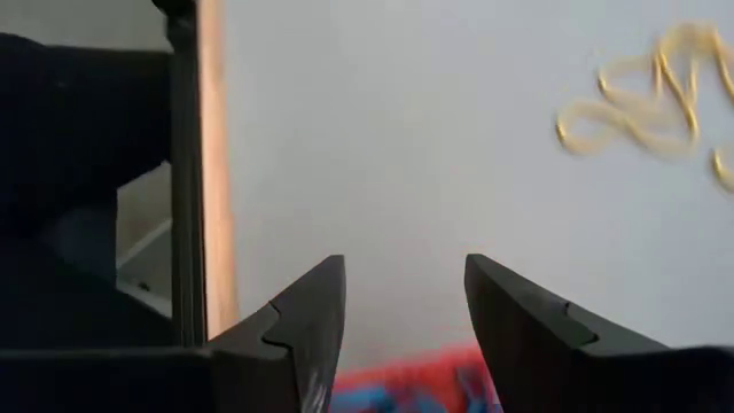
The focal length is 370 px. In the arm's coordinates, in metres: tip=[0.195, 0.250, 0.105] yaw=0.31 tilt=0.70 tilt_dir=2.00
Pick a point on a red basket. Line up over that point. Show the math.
Red basket: pixel (400, 384)
Going straight down, the gripper lands at: (409, 303)
Error right in the image ≈ -0.005 m
Error up in the image ≈ -0.042 m
Image right, in the arm's axes = (cos(yaw), sin(yaw)) = (cos(0.31), sin(0.31)) = (0.952, 0.305)
Image up, in the arm's axes = (-sin(yaw), cos(yaw)) = (-0.305, 0.952)
Move = error right × image right + error up × image up = -0.005 × (0.952, 0.305) + (-0.042) × (-0.305, 0.952) = (0.008, -0.042) m
Target = tip + move = (0.195, 0.250) + (0.008, -0.042) = (0.203, 0.208) m
Distance to move = √(0.008² + (-0.042)²) = 0.043 m
Lined up to begin with (within 0.02 m)? 0.043 ≥ 0.02, so no
